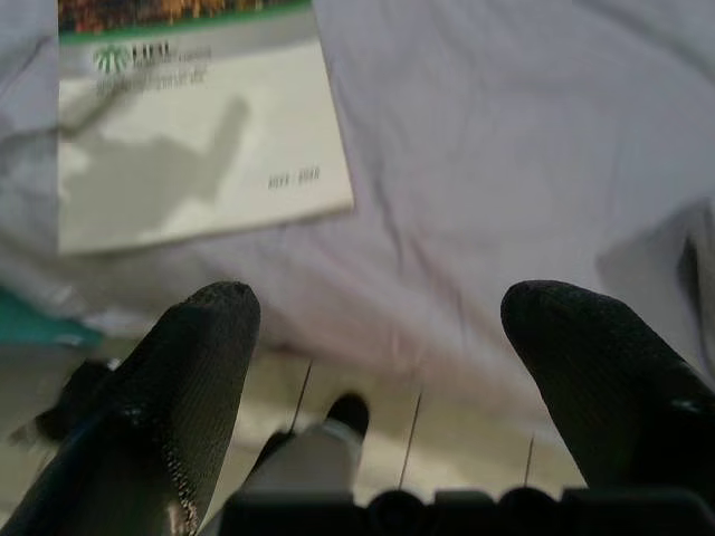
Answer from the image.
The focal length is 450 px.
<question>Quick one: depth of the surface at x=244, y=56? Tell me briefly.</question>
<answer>Somewhere near 340 millimeters.</answer>
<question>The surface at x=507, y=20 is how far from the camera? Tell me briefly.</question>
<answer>Approximately 349 millimeters.</answer>
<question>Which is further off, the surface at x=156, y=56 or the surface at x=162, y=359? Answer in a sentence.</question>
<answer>That's the surface at x=156, y=56.</answer>
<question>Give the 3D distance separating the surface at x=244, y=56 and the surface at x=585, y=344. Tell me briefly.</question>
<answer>approx 339 millimeters</answer>
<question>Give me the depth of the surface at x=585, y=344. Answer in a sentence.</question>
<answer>It's about 73 millimeters away.</answer>
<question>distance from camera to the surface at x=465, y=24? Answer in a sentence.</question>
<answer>I'd estimate 348 millimeters.</answer>
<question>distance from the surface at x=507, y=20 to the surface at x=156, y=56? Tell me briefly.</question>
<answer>269 millimeters or so.</answer>
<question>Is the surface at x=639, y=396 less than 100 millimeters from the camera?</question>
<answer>yes</answer>
